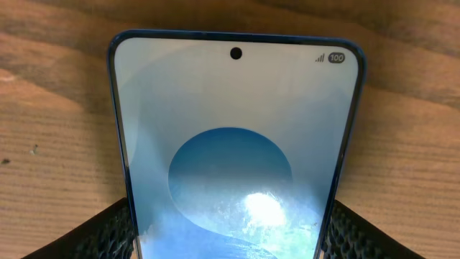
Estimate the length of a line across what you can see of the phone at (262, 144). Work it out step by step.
True size ≈ 7.4 cm
Opposite edges: (120, 144), (346, 144)
Size in pixels = 346 - 120 = 226 px
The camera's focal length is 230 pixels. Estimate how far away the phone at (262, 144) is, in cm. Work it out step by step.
Depth = focal length * true size / size in pixels = 230 * 7.4 / 226 = 7.5 cm
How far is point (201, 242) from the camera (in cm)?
9.0
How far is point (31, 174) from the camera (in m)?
0.09
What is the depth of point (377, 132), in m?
0.09
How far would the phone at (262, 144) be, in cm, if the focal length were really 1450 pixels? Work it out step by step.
Depth = focal length * true size / size in pixels = 1450 * 7.4 / 226 = 47.5 cm
